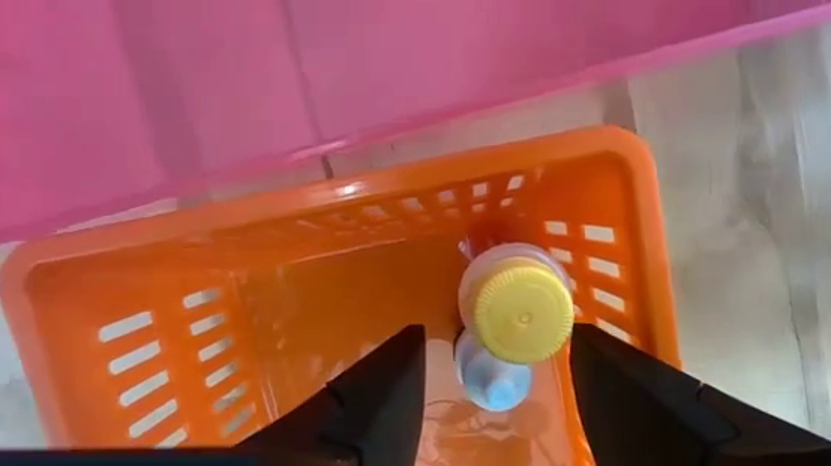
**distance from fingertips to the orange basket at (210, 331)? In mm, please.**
80 millimeters.

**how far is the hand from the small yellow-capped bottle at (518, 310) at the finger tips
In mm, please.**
37 millimeters.

